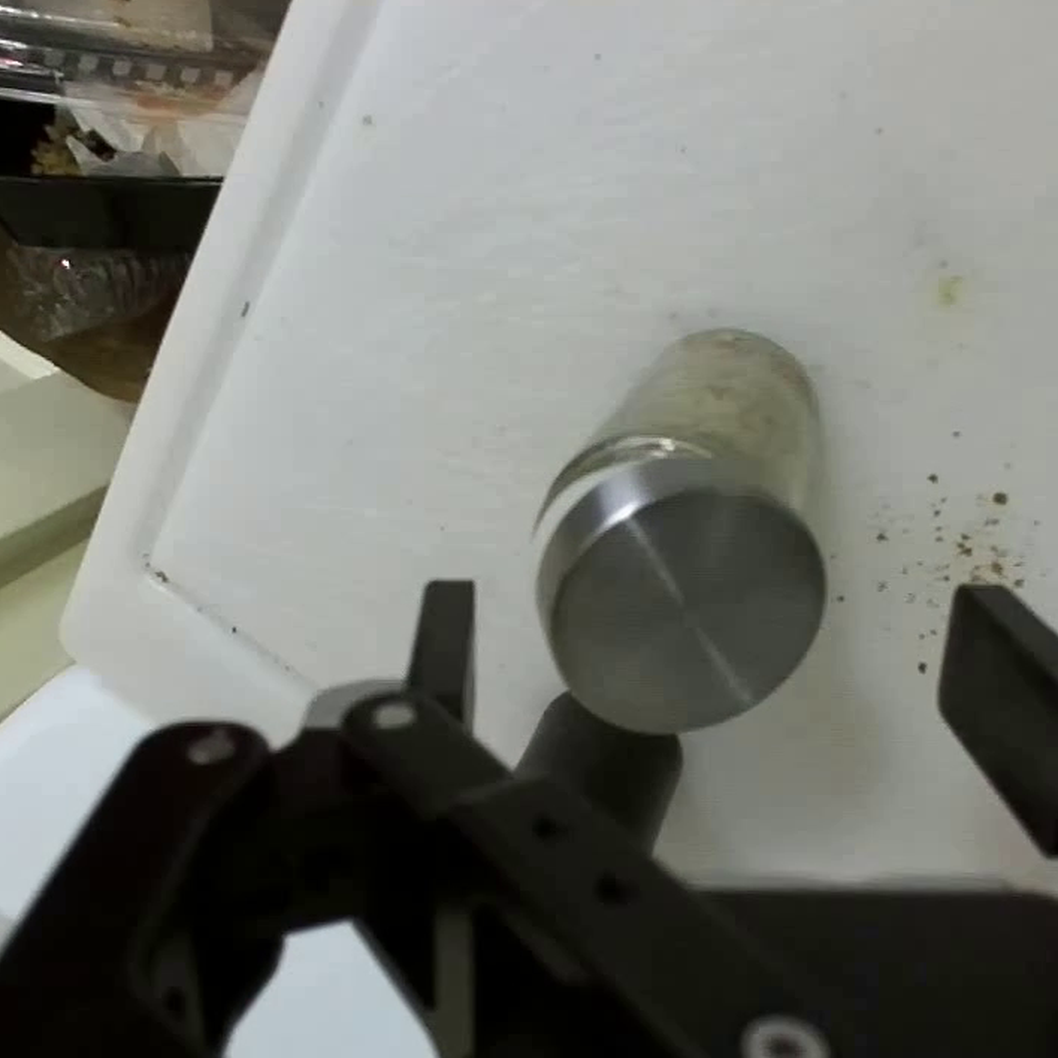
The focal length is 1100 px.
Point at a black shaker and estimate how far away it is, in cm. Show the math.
Position in the image: (604, 761)
Opposite edges: (536, 732), (669, 799)
Span in pixels = sqrt((669 - 536)^2 + (799 - 732)^2) = 149 px
Actual span ≈ 3.8 cm
Distance = focal length * actual span / span in pixels = 1100 * 3.8 / 149 = 28.1 cm
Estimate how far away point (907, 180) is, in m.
0.22
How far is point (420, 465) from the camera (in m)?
0.29
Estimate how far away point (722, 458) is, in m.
0.17
